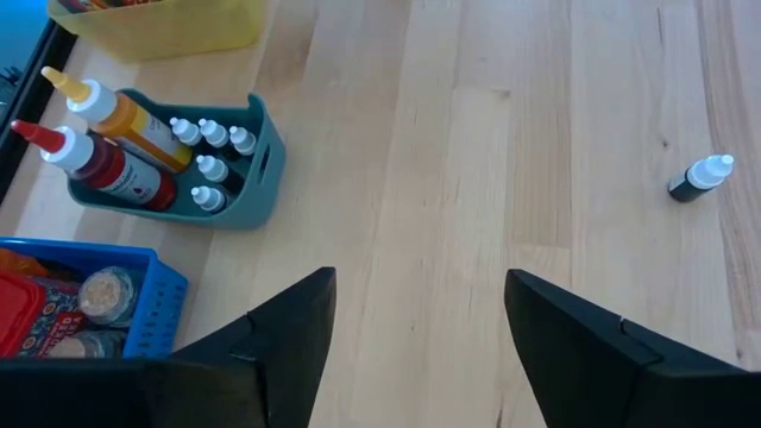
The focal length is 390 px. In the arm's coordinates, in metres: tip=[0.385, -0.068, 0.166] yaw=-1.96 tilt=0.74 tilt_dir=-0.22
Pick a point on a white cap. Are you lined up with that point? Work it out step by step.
White cap: at (703, 178)
Going straight down, the gripper lands at: (437, 335)
Gap right in the image ≈ 0.170 m
Gap up in the image ≈ 0.088 m
Image right, in the arm's axes = (cos(yaw), sin(yaw)) = (cos(-1.96), sin(-1.96)) = (-0.379, -0.925)
Image up, in the arm's axes = (-sin(yaw), cos(yaw)) = (0.925, -0.379)
Move = gap right × image right + gap up × image up = 0.170 × (-0.379, -0.925) + 0.088 × (0.925, -0.379) = (0.017, -0.191) m
New position = tip + move = (0.385, -0.068) + (0.017, -0.191) = (0.402, -0.259) m
Distance to move = √(0.017² + (-0.191)²) = 0.192 m
Lined up (within 0.02 m)? 0.192 ≥ 0.02, so no
